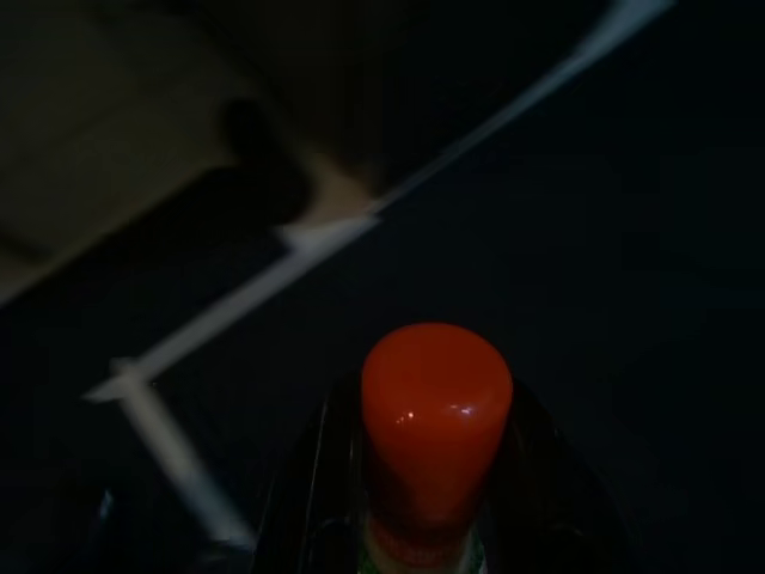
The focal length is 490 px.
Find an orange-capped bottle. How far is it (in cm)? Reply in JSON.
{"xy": [436, 385], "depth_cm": 7.2}
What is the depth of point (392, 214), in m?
0.621
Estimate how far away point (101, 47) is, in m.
0.871
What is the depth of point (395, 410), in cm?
7.2
